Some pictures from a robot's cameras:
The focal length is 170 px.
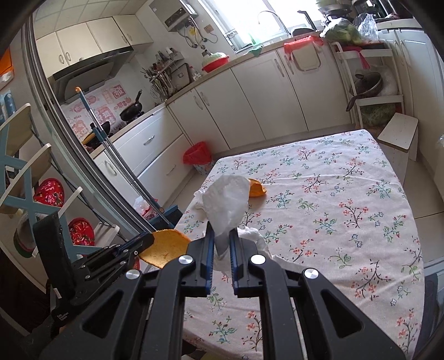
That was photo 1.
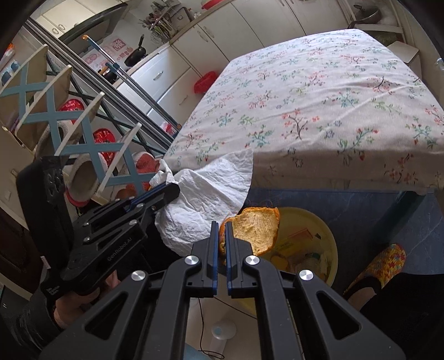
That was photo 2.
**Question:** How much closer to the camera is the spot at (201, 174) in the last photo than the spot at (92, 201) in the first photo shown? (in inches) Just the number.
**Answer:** 13.1

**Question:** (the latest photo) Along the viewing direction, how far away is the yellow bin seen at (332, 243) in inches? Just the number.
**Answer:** 9.1

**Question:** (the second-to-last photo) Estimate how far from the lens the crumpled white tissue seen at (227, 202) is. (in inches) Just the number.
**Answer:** 4.6

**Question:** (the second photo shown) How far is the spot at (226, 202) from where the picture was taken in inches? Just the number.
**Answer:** 6.6

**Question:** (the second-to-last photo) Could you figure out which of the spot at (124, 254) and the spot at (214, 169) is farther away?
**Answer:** spot at (214, 169)

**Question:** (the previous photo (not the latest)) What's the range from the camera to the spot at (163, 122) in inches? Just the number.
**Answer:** 56.6

